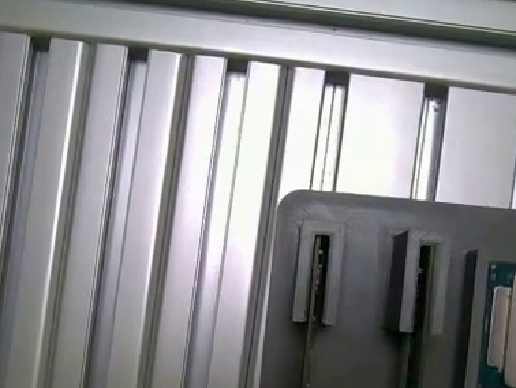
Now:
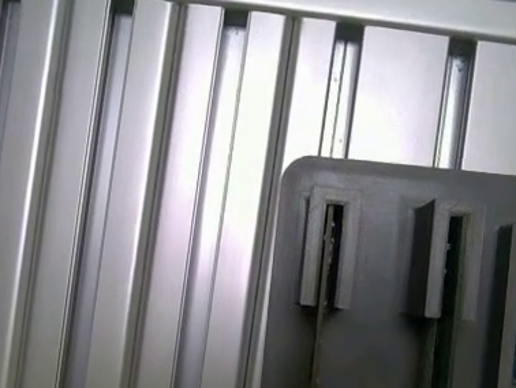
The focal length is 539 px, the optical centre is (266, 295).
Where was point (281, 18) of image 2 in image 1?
[277, 67]
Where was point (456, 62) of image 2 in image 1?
[432, 103]
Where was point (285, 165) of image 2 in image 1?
[281, 197]
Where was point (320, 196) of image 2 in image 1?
[309, 228]
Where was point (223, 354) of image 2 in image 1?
[226, 360]
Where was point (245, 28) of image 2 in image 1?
[245, 74]
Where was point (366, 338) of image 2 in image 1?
[351, 347]
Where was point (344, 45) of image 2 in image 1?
[333, 89]
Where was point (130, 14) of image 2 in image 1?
[144, 63]
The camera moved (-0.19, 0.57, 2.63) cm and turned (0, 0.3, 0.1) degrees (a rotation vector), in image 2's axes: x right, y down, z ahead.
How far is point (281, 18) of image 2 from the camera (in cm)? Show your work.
Match in image 1: (277, 67)
Lens distortion: small
With the camera's turn undone = (277, 67) rotated by (0, -0.3, -0.1) degrees = (274, 67)
Disparity in y = 67 - 18 = 49 px
Pixels from centre = 67 - 295 = -228 px
Depth = (focal length * move down - pixels from centre * move ahead) / disparity = (539 * 0.57 - (-228) * 2.63) / 49 = (307.23 - (-599.64)) / 49 = 906.87 / 49 = 18.5 cm
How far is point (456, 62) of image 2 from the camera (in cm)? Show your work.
Match in image 1: (432, 103)
Lens distortion: small
With the camera's turn undone = (432, 103) rotated by (0, -0.3, -0.1) degrees = (429, 103)
Disparity in y = 103 - 62 = 41 px
Pixels from centre = 103 - 295 = -192 px
Depth = (focal length * move down - pixels from centre * move ahead) / disparity = (539 * 0.57 - (-192) * 2.63) / 41 = (307.23 - (-504.96)) / 41 = 812.19 / 41 = 19.8 cm
